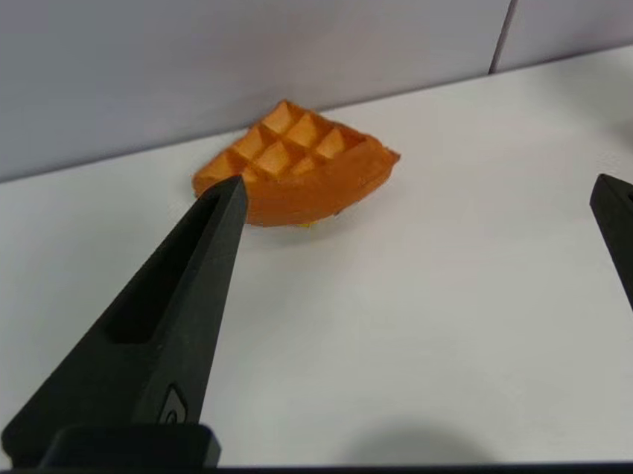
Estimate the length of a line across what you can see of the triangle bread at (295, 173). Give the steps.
Physical size ≈ 7.1 cm
Opposite edges: (255, 124), (331, 216)
Apparent size = √((331 − 255)² + (216 − 124)²) = 119 px
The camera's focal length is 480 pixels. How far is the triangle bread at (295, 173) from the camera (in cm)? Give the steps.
Distance = focal length × physical size ÷ apparent size = 480 × 7.1 ÷ 119 = 28.6 cm
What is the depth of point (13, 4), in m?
0.205
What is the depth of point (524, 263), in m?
0.299
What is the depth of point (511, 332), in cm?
28.4
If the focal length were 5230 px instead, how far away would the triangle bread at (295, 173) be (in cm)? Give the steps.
Distance = focal length × physical size ÷ apparent size = 5230 × 7.1 ÷ 119 = 312.0 cm
